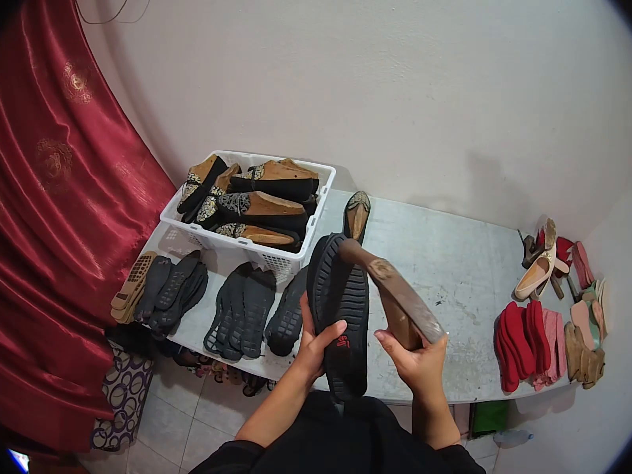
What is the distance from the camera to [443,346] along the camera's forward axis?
0.726ft

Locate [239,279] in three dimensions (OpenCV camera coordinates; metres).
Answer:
(-0.212, 0.119, 0.645)

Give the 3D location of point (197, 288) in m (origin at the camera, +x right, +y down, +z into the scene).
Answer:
(-0.348, 0.151, 0.645)

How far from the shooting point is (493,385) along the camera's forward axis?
18.36 inches

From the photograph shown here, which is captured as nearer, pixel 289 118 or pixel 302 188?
pixel 302 188

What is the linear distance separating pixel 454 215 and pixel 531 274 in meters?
0.395

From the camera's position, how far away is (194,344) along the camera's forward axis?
0.560m

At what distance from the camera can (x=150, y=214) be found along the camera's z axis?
33.00 inches

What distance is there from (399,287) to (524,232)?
3.367 feet

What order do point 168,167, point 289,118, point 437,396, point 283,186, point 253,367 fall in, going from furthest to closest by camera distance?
point 168,167
point 289,118
point 283,186
point 253,367
point 437,396

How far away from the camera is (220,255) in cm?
72.4

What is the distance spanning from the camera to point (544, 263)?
0.588 meters

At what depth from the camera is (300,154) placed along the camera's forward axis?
811 millimetres

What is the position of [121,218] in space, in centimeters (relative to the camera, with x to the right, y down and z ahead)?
(-75.0, -7.0, 71.2)

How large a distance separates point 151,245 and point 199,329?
1.255 ft

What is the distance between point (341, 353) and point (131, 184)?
96.0 centimetres

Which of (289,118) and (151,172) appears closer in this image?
(289,118)

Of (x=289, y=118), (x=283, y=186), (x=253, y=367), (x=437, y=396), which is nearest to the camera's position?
(x=437, y=396)

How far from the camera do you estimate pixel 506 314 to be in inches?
21.57

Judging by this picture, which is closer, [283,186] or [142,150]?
[283,186]

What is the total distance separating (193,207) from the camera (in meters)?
0.627

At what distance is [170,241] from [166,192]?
321 mm

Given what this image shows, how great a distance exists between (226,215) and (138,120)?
0.660 meters
